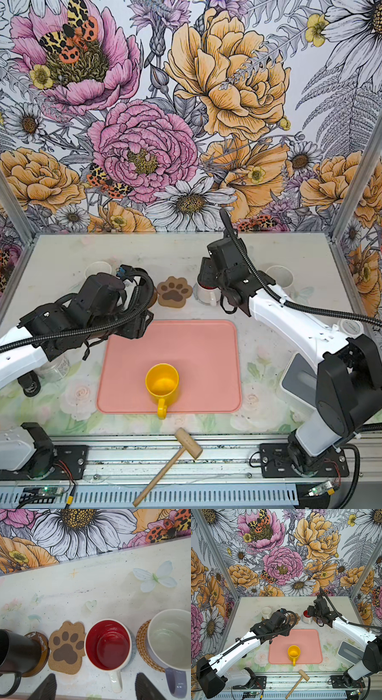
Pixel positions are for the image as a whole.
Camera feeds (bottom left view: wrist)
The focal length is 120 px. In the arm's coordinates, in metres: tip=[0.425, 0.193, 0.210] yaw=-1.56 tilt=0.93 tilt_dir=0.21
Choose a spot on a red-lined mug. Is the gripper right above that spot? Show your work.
Red-lined mug: pixel (107, 645)
Where the gripper would land: (116, 674)
Error right in the image ≈ -0.026 m
Error up in the image ≈ 0.054 m
Image right, in the arm's axes = (cos(yaw), sin(yaw)) = (cos(-1.56), sin(-1.56)) = (0.011, -1.000)
Image up, in the arm's axes = (-sin(yaw), cos(yaw)) = (1.000, 0.011)
Move = error right × image right + error up × image up = -0.026 × (0.011, -1.000) + 0.054 × (1.000, 0.011) = (0.054, 0.027) m
Goal = tip + move = (0.425, 0.193) + (0.054, 0.027) = (0.479, 0.220) m
Distance to move = √(0.054² + 0.027²) = 0.060 m
Lined up (within 0.02 m)? 0.060 ≥ 0.02, so no
